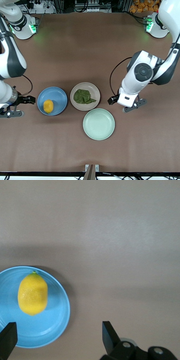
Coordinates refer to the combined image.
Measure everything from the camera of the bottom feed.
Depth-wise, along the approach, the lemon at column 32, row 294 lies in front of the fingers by 4.7 in.
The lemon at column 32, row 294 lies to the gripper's left.
